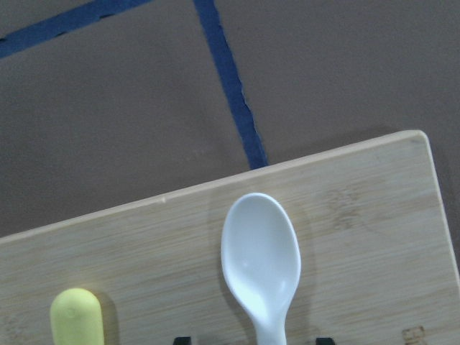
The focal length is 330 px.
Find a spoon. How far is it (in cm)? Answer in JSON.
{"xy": [259, 247], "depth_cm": 14.8}
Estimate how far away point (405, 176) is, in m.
0.149
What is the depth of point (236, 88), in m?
0.163
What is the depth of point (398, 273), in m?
0.151
